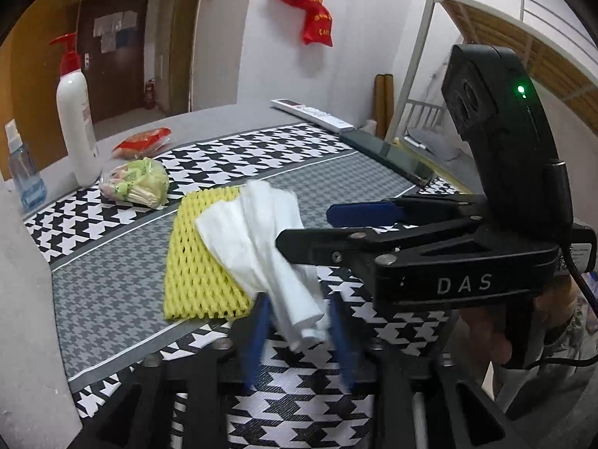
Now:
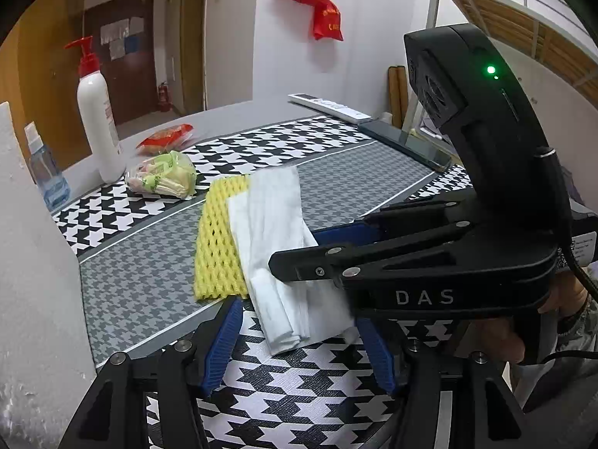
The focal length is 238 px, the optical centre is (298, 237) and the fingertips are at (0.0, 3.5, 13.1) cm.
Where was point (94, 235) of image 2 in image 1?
[67, 243]
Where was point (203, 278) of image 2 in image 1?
[172, 297]
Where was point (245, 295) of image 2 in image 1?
[213, 314]
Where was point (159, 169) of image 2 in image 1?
[132, 176]
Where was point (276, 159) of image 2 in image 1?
[252, 169]
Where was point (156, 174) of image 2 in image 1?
[128, 181]
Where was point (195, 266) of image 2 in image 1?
[164, 283]
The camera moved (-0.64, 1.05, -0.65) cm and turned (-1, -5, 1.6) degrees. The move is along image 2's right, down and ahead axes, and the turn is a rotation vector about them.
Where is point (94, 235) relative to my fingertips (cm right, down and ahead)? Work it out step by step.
In image 1: (67, 243)
Lens distortion: too large to triangulate
Estimated depth ≈ 17.3 cm
Right of the camera ≈ -20.4 cm
Down from the camera ≈ -0.1 cm
Offset = (right, down, depth) - fingertips = (-20.4, -0.1, 17.3) - (0.0, 3.5, 13.1) = (-20.4, -3.6, 4.2) cm
If I closed now, would that point be between the fingertips? no
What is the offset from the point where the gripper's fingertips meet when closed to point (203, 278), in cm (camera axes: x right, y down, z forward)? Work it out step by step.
In image 1: (172, 297)
Lens distortion: too large to triangulate
Estimated depth ≈ 14.8 cm
Right of the camera ≈ -6.3 cm
Down from the camera ≈ 2.7 cm
Offset = (right, down, depth) - fingertips = (-6.3, 2.7, 14.8) - (0.0, 3.5, 13.1) = (-6.3, -0.8, 1.7) cm
If I closed now, would that point be between the fingertips? no
